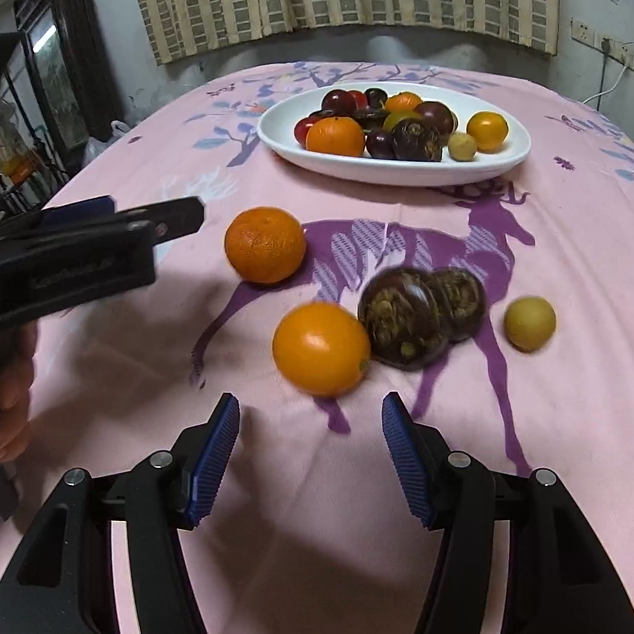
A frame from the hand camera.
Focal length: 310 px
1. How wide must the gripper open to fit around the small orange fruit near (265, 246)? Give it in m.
0.041
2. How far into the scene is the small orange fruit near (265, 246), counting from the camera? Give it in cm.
15.0
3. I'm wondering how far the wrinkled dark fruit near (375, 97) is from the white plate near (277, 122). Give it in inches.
5.0
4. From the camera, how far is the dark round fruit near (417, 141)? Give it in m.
0.178
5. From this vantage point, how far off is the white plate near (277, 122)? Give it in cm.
26.7
